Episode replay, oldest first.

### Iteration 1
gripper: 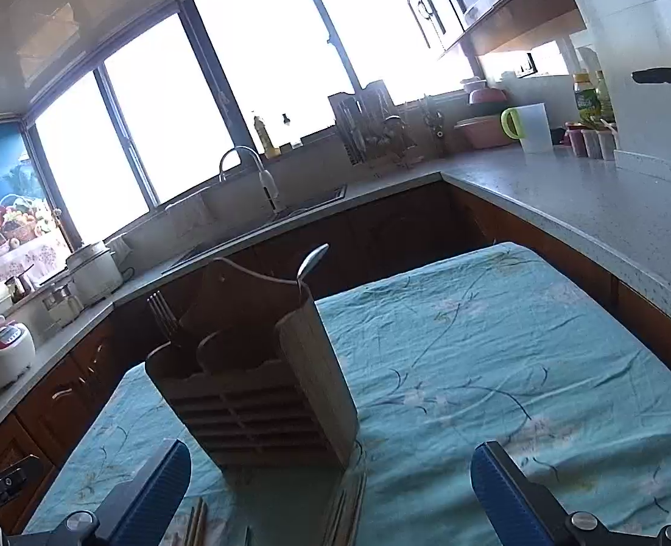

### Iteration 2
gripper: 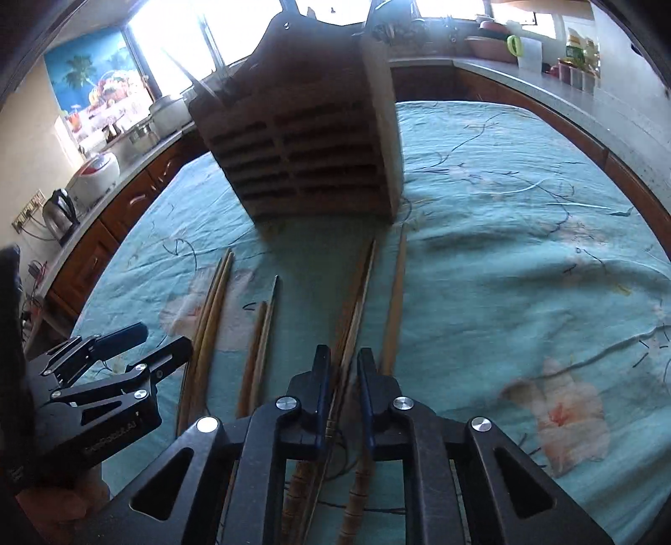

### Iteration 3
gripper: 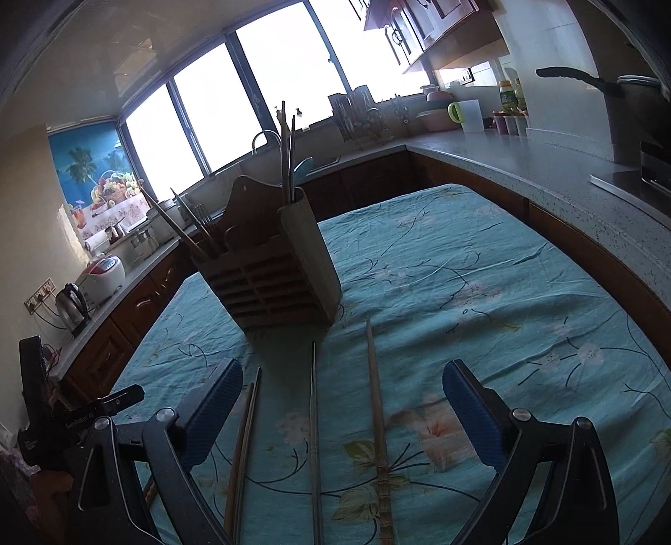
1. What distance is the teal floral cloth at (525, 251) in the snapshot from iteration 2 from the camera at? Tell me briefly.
Maybe 5.5 in.
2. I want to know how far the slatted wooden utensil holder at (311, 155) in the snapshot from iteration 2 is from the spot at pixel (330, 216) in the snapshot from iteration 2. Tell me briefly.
~2.3 in
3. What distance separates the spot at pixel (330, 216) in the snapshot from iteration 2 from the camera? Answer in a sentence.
The depth is 8.3 in.
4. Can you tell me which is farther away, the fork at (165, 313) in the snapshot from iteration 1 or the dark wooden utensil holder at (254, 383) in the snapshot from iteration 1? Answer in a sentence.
The fork is farther.
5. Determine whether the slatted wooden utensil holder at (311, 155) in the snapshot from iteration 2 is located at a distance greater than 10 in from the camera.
no
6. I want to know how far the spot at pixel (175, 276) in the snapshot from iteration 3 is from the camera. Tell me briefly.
Roughly 50.9 in.
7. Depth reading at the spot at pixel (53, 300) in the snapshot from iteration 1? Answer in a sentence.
I'd estimate 59.8 in.
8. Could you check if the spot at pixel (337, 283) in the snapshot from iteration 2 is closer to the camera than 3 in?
no
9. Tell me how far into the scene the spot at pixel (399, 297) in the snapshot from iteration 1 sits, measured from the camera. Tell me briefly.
Maybe 21.2 in.
